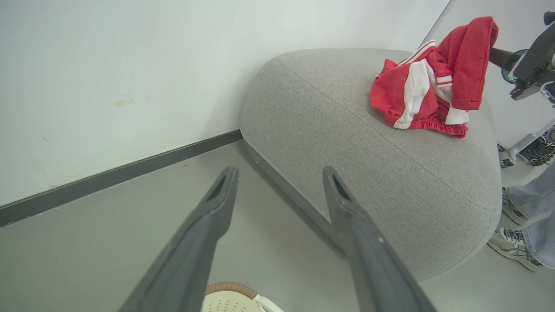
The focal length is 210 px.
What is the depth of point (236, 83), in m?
0.525
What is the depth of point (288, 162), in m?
0.479
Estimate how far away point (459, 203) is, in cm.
32.0
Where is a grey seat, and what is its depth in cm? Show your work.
Location: (347, 142)
Endpoints: (254, 76), (497, 224)
Size in the image = sqrt((497 - 254)^2 + (224 - 76)^2) = 285 px
True size ≈ 52.7 cm
Distance = focal length * true size / size in the image = 210 * 52.7 / 285 = 38.8 cm
